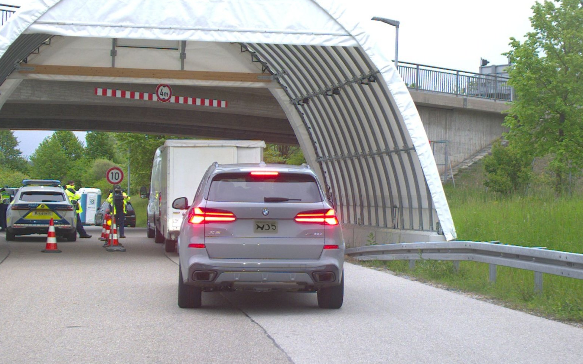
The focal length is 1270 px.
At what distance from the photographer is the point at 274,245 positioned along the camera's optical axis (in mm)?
14346

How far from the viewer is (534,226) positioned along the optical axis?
2277 cm

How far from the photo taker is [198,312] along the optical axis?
14.6 meters

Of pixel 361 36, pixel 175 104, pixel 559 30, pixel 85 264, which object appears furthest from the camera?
pixel 175 104

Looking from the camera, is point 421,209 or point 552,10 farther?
point 552,10

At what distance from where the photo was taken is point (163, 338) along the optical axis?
482 inches

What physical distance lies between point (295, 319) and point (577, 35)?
2349 centimetres

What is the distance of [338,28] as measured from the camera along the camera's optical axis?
25854 mm

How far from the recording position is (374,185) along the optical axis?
3233cm

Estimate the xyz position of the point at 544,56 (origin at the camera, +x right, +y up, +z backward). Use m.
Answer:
(7.08, 3.50, -35.57)

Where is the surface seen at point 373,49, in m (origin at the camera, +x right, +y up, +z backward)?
(1.75, 2.83, -27.30)

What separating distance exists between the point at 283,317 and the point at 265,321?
1.31 feet

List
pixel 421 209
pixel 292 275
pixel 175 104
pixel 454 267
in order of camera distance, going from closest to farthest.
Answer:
pixel 292 275 → pixel 454 267 → pixel 421 209 → pixel 175 104

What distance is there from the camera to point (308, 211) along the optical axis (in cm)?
1439

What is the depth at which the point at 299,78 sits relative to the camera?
35.0 m

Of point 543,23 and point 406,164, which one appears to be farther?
point 543,23

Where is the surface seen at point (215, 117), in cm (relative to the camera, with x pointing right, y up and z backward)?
(-336, 284, -5609)

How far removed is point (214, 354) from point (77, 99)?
3657 centimetres

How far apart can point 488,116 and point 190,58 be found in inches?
999

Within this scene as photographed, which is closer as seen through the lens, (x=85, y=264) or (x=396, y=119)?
(x=85, y=264)

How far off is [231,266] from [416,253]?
928 centimetres

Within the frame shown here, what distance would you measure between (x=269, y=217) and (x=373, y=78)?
14.3m

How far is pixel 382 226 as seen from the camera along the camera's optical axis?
1225 inches
